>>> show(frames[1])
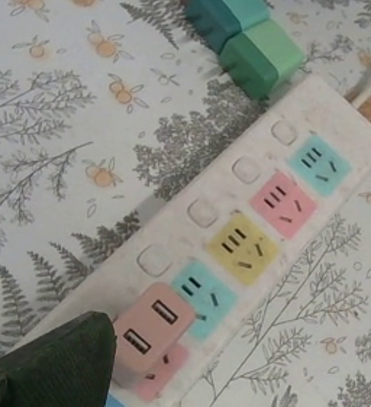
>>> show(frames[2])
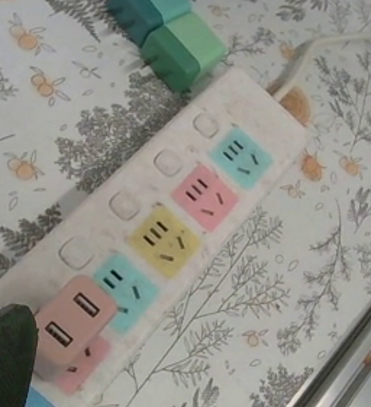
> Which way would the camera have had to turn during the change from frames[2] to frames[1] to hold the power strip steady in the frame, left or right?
Right.
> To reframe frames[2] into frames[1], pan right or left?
Left.
